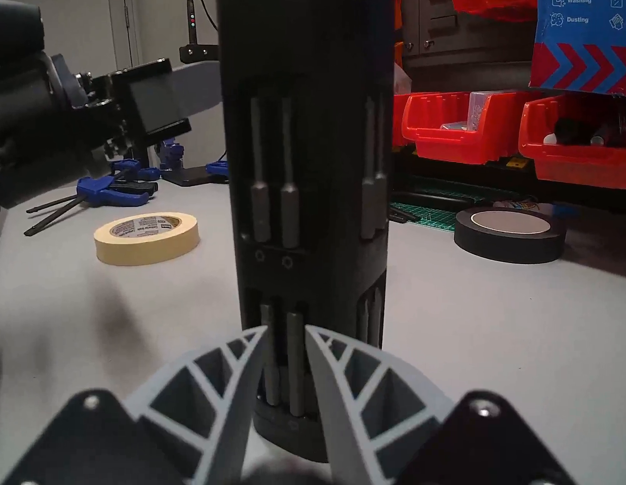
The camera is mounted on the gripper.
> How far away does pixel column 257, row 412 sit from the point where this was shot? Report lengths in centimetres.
17.0 cm.
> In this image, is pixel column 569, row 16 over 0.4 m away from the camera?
No.
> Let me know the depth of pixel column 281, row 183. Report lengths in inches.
4.9 in.
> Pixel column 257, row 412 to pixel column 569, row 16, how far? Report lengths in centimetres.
34.5 cm.
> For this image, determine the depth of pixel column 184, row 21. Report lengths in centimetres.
150.0 cm.
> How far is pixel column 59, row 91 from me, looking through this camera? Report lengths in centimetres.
17.7 cm.
